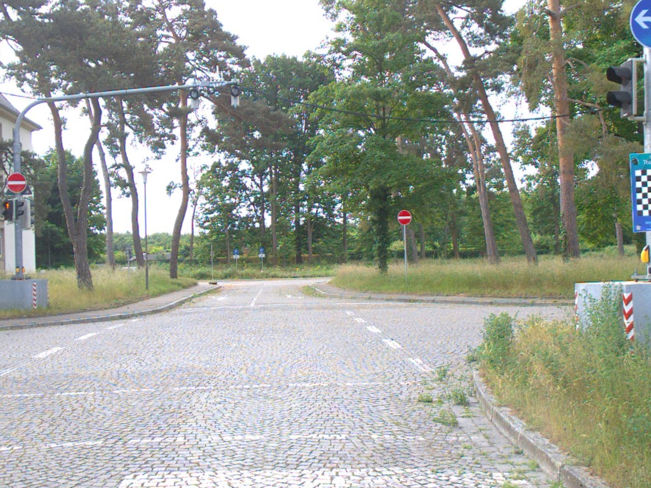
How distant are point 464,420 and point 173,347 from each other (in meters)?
8.31

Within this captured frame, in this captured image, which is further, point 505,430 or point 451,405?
point 451,405

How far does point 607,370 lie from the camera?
21.6ft

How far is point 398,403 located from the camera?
8.91 meters

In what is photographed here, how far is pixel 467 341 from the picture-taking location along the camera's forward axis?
14993 mm

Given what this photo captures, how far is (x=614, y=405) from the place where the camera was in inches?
252

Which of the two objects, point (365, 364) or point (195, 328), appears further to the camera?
point (195, 328)

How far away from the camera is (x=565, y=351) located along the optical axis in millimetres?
7723

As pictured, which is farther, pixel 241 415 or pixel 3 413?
pixel 3 413

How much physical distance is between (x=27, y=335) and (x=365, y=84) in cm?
2501

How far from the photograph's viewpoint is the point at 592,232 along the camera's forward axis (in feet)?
137

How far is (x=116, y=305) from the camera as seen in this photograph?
29.9m

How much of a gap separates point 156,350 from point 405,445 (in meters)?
8.72

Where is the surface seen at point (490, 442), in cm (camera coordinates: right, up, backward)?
(140, -162, -711)

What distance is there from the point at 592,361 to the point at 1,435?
17.8 ft

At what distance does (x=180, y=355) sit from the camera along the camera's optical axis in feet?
45.0

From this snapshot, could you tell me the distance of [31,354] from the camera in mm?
14653

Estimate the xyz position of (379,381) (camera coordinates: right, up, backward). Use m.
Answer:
(0.66, -1.62, -10.27)

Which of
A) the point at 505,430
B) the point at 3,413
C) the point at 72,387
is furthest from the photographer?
the point at 72,387

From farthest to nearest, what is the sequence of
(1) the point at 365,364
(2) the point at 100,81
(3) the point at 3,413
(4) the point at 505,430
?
1. (2) the point at 100,81
2. (1) the point at 365,364
3. (3) the point at 3,413
4. (4) the point at 505,430

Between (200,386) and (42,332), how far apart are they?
11303 mm

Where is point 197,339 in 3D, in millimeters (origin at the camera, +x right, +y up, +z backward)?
(-2557, -1818, -16627)

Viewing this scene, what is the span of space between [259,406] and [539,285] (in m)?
22.9
